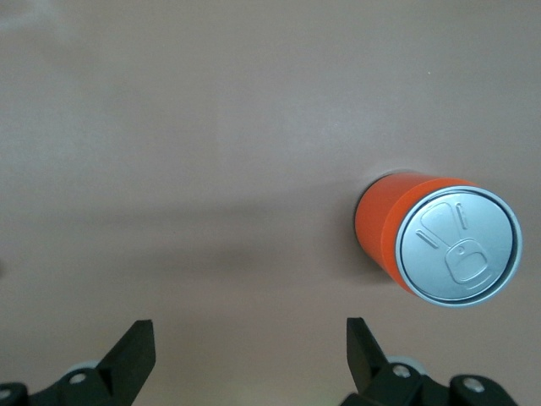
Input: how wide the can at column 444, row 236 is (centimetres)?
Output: approximately 16.6 cm
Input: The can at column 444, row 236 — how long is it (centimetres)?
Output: approximately 25.1 cm
